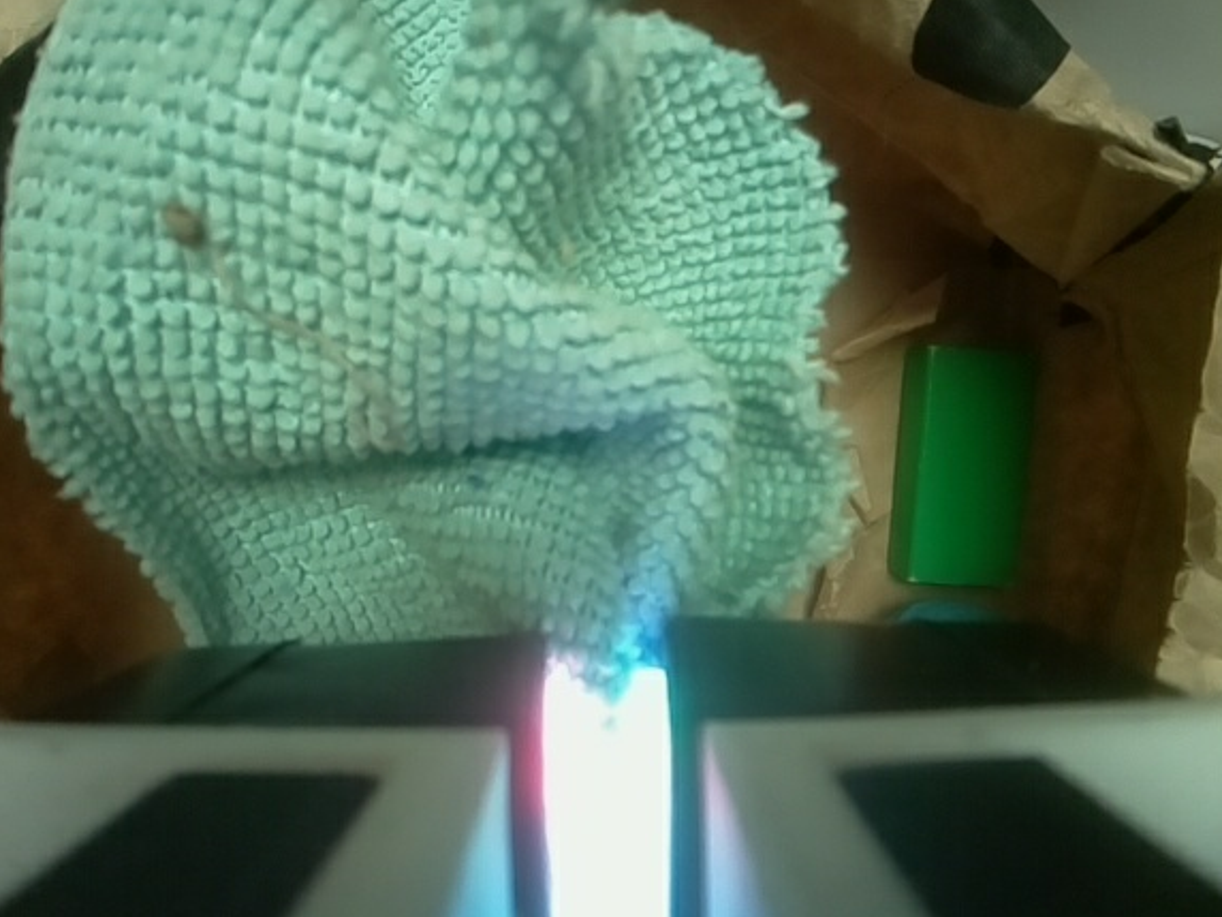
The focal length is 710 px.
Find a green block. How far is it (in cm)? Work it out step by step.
Pixel: (964, 439)
Edge pixels: (953, 583), (971, 349)
Apparent size = sqrt((971 - 953)**2 + (583 - 349)**2) = 235 px
Real size ~ 6.2 cm
Distance from the camera = focal length * real size / apparent size = 710 * 6.2 / 235 = 18.7 cm
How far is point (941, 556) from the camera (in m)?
0.18
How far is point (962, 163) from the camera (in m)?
0.14
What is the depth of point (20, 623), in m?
0.17
